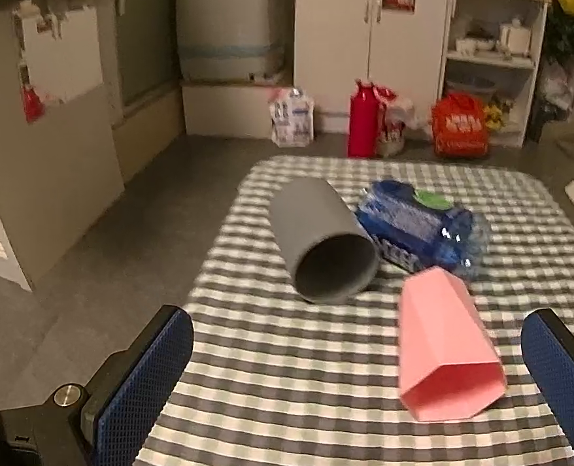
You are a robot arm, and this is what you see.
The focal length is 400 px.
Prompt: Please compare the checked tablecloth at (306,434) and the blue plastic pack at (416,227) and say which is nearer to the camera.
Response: the checked tablecloth

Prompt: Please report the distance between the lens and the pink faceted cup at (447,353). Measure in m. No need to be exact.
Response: 0.21 metres

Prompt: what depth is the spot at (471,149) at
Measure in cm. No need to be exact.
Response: 162 centimetres

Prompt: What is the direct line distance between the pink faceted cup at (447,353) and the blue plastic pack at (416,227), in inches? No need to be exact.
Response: 5 inches

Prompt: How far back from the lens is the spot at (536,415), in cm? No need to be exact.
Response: 22 centimetres

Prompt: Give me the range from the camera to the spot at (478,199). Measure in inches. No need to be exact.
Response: 17 inches

